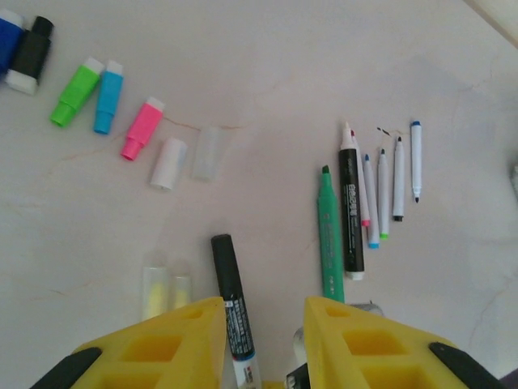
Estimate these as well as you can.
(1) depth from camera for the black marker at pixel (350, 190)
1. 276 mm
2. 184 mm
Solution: 1.
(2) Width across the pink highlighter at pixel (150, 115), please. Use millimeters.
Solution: 12 mm
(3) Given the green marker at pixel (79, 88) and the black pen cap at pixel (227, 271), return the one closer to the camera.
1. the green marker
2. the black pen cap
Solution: 1.
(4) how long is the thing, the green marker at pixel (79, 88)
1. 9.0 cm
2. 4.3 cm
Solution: 2.
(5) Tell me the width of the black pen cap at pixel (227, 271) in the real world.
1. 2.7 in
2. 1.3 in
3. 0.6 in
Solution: 3.
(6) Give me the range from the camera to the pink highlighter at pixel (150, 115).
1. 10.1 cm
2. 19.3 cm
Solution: 2.
